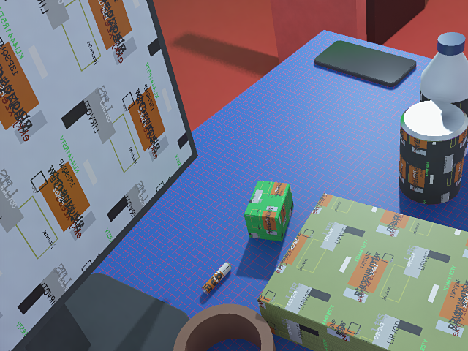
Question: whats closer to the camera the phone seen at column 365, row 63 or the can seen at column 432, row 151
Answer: In the depth comparison of the phone seen at column 365, row 63 and the can seen at column 432, row 151, the closer one is the can.

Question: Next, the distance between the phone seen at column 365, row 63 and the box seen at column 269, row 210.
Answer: A string stretched from the phone seen at column 365, row 63 to the box seen at column 269, row 210 would measure 38cm.

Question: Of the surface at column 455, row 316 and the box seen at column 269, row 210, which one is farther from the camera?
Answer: Of the box seen at column 269, row 210 and the surface at column 455, row 316, the camera is farther from the box seen at column 269, row 210.

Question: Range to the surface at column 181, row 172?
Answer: Seen from the camera, the surface at column 181, row 172 lies at a depth of 67cm.

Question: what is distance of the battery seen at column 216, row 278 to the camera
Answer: From the look of it, the battery seen at column 216, row 278 is 67cm from the camera.

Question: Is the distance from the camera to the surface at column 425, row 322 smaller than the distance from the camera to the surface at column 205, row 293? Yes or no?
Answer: yes

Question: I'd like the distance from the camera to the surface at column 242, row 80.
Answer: The distance from the camera to the surface at column 242, row 80 is 253cm.

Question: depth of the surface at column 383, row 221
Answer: From the look of it, the surface at column 383, row 221 is 62cm from the camera.

